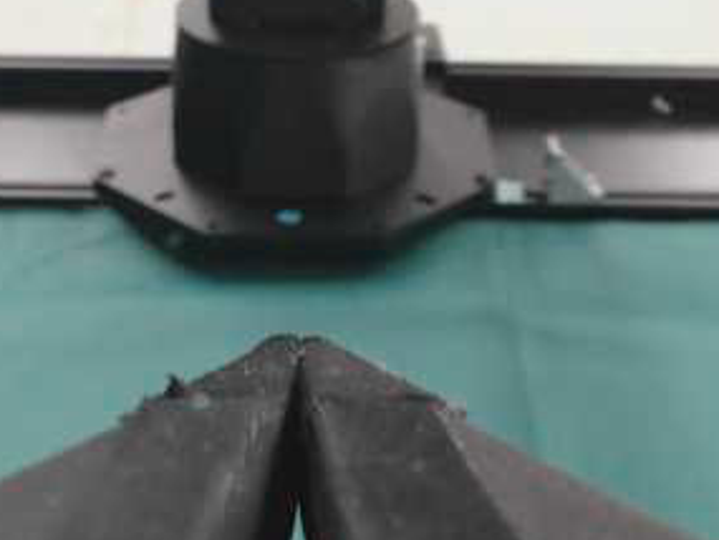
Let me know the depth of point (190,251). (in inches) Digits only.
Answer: 26.7
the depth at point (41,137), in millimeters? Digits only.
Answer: 775
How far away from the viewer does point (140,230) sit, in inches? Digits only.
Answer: 27.1
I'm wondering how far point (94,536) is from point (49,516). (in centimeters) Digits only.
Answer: 0.4
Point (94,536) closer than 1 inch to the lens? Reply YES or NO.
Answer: NO
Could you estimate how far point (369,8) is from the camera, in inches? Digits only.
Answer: 27.1
